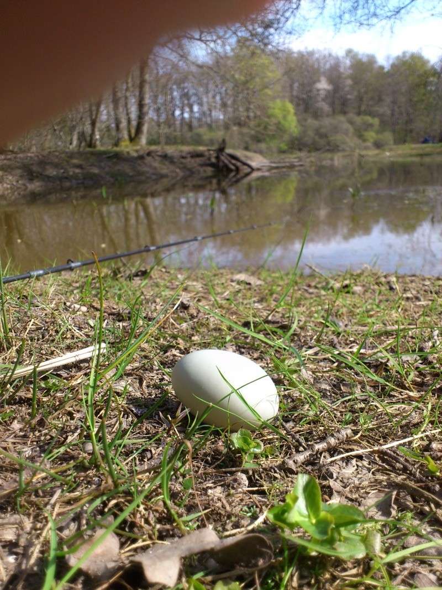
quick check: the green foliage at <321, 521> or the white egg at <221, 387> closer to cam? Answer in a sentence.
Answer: It's the green foliage.
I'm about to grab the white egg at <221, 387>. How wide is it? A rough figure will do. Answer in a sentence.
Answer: It measures about 4 centimetres.
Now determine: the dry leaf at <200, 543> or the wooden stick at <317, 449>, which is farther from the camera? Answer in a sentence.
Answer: The wooden stick is further away.
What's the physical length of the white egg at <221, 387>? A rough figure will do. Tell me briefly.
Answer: Estimated 6 centimetres.
